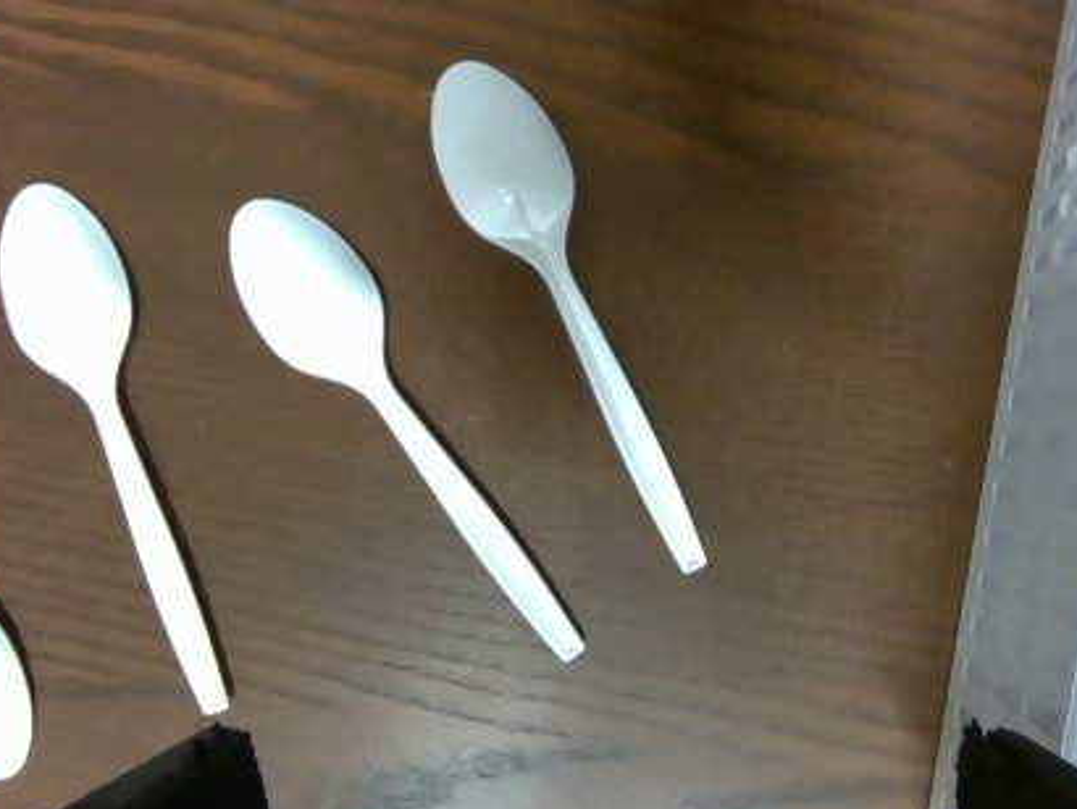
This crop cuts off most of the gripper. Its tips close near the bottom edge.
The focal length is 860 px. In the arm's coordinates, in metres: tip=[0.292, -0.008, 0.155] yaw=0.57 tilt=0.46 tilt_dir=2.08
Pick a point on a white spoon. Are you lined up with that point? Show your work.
White spoon: at (64, 287)
Going straight down, the gripper lands at: (580, 585)
Gap right in the picture ≈ -0.157 m
Gap up in the picture ≈ 0.089 m
Picture right, in the arm's axes = (cos(yaw), sin(yaw)) = (cos(0.57), sin(0.57)) = (0.842, 0.540)
Picture up, in the arm's axes = (-sin(yaw), cos(yaw)) = (-0.540, 0.842)
Move = gap right · picture right + gap up · picture up = -0.157 · (0.842, 0.540) + 0.089 · (-0.540, 0.842) = (-0.180, -0.010) m
Goal = tip + move = (0.292, -0.008) + (-0.180, -0.010) = (0.112, -0.018) m
Length of the move = √((-0.180)² + (-0.010)²) = 0.180 m
Lined up (within 0.02 m)? 0.180 ≥ 0.02, so no
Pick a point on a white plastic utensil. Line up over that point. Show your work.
White plastic utensil: at (503, 158)
Going straight down, the gripper lands at: (580, 585)
Gap right in the picture ≈ -0.025 m
Gap up in the picture ≈ 0.129 m
Picture right, in the arm's axes = (cos(yaw), sin(yaw)) = (cos(0.57), sin(0.57)) = (0.842, 0.540)
Picture up, in the arm's axes = (-sin(yaw), cos(yaw)) = (-0.540, 0.842)
Move = gap right · picture right + gap up · picture up = -0.025 · (0.842, 0.540) + 0.129 · (-0.540, 0.842) = (-0.091, 0.095) m
Goal = tip + move = (0.292, -0.008) + (-0.091, 0.095) = (0.201, 0.087) m
Length of the move = √((-0.091)² + 0.095²) = 0.132 m
Lined up already (within 0.02 m)? 0.132 ≥ 0.02, so no
